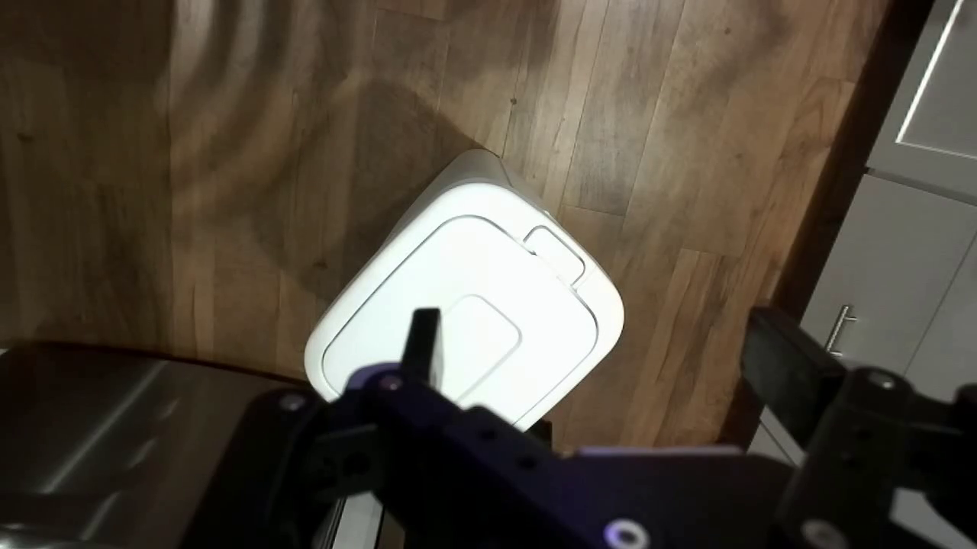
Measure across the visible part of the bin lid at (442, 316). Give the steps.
Real size ~ 25.6 cm
Edges: (394, 268), (532, 406)
Size in pixels = sqrt((532 - 394)**2 + (406 - 268)**2) = 195 px
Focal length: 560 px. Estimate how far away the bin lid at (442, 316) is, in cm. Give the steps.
Depth = focal length * real size / size in pixels = 560 * 25.6 / 195 = 73.5 cm
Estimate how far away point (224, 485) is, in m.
0.086
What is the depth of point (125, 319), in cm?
132.1
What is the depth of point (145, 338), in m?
1.340
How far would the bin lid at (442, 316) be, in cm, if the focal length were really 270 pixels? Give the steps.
Depth = focal length * real size / size in pixels = 270 * 25.6 / 195 = 35.4 cm
